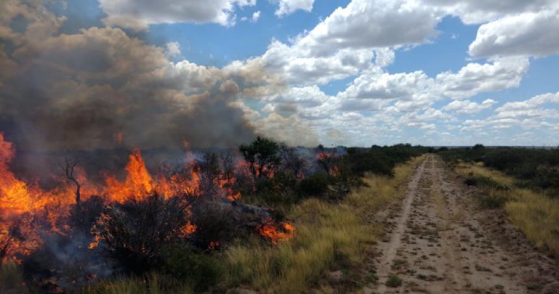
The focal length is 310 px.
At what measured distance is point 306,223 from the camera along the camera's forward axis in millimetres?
12789

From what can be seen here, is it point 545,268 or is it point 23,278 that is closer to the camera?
point 23,278

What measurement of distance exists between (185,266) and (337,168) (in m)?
22.4

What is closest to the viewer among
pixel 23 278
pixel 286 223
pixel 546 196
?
pixel 23 278

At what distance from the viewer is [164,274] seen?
273 inches

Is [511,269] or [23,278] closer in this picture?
[23,278]

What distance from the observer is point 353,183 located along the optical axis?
22.4m

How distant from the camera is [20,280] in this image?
22.2 feet

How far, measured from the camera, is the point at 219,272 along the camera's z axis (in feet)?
24.0

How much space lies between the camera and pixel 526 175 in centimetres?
2844

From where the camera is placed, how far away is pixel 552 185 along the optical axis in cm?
2077

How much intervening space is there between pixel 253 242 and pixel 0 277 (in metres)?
6.24

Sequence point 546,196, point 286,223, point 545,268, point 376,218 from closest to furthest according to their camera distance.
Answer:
point 545,268 < point 286,223 < point 376,218 < point 546,196

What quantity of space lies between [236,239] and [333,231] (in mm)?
3451

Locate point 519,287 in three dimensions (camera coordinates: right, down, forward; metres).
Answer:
(5.84, 3.41, 7.60)

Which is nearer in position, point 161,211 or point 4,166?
point 161,211

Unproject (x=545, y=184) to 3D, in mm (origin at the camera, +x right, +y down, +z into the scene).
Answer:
(18651, 2619, 21844)

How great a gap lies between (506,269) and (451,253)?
1.64 metres

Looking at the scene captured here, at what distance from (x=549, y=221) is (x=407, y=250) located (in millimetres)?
6717

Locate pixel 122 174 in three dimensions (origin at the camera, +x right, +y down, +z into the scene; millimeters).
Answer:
(-12376, 2178, 24578)

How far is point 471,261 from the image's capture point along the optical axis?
9469 millimetres

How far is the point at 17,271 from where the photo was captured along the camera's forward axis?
282 inches

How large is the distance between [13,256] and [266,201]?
10190 mm
